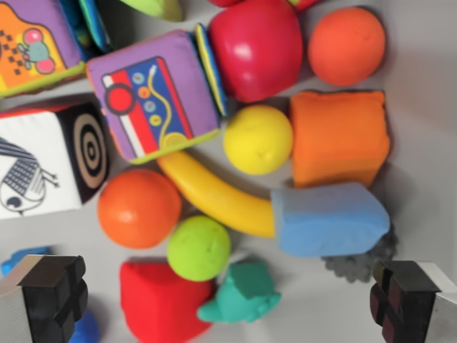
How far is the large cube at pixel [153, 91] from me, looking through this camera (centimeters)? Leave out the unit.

26.4

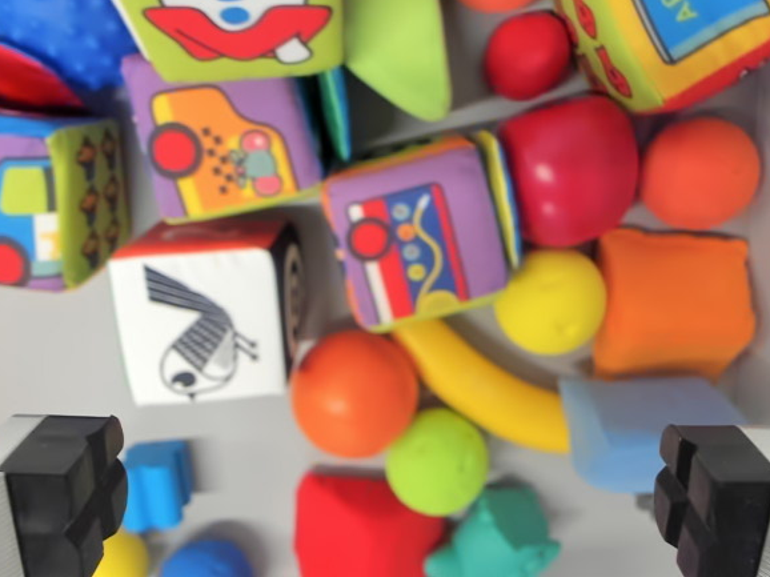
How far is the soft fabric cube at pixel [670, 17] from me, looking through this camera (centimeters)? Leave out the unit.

30.2

